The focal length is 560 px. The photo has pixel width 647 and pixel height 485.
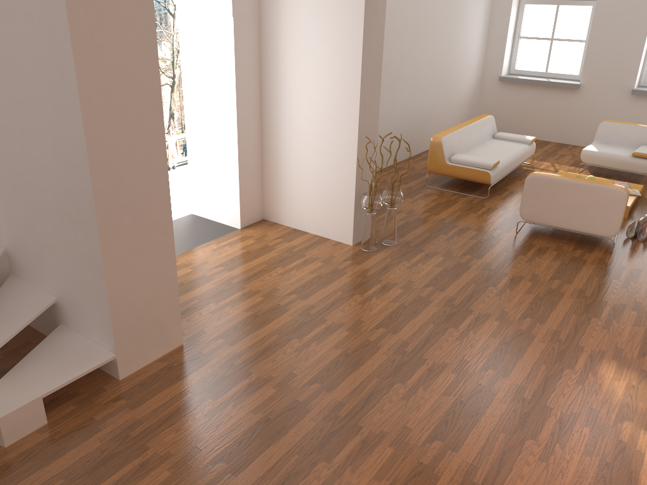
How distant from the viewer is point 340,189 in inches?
206

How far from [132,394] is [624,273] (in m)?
4.18

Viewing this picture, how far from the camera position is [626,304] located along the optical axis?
4439 millimetres

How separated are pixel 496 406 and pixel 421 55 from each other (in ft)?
19.4

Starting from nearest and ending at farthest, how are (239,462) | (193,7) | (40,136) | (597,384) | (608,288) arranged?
(239,462), (40,136), (597,384), (608,288), (193,7)

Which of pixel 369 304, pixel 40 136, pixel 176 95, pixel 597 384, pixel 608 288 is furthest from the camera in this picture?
pixel 176 95

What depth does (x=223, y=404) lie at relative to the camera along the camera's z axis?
3.22m

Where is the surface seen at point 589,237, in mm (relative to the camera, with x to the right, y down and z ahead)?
(2708, -48, 5698)

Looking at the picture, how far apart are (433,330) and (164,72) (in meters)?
4.93

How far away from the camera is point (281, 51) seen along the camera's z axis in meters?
5.13

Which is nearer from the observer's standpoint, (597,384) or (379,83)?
(597,384)

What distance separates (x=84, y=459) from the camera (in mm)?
2812

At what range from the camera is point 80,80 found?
2709 mm

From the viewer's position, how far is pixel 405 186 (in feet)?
23.3

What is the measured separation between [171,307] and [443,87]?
21.6 ft

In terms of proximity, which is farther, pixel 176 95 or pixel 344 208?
pixel 176 95

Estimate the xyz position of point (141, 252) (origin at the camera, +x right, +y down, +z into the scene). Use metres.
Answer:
(-1.07, 0.06, 3.28)

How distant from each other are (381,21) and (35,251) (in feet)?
10.7

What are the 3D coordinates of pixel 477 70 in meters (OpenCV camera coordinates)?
(2.69, -3.01, 9.78)

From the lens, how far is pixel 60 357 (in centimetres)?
328

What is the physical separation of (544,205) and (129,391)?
413 centimetres

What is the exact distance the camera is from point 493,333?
3.99m

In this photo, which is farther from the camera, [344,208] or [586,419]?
[344,208]
